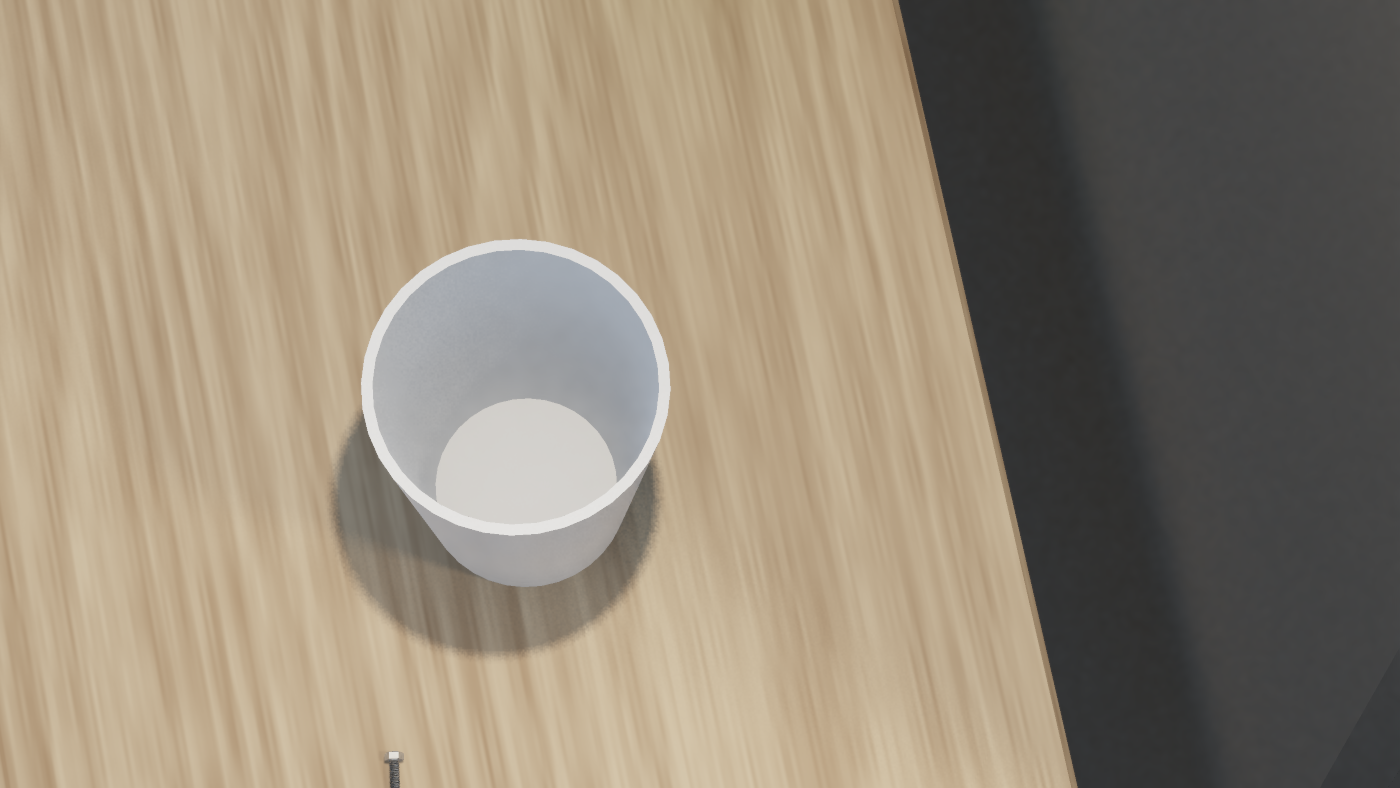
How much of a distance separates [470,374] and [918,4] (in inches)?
16.14

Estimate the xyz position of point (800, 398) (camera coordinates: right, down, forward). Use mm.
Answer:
(29, 1, 1466)

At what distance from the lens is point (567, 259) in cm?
137.1

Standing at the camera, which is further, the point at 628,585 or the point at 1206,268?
the point at 628,585

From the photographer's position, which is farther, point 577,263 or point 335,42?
point 335,42

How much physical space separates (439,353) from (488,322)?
0.052 feet

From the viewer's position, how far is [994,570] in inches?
57.16

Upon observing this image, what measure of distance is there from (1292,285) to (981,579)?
0.946ft

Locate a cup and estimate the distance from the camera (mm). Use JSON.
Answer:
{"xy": [517, 405], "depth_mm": 1461}

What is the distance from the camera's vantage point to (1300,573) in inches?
48.93

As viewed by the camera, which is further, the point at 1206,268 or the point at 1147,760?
the point at 1147,760

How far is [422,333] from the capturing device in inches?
54.77

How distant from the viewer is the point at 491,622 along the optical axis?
1.447 m

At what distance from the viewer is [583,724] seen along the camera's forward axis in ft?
4.720

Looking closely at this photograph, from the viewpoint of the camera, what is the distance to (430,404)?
1.428 meters

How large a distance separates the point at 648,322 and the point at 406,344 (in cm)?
6.9

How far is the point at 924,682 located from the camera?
4.732 feet

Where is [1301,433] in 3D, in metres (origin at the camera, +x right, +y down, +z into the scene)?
(0.142, 0.009, 1.205)
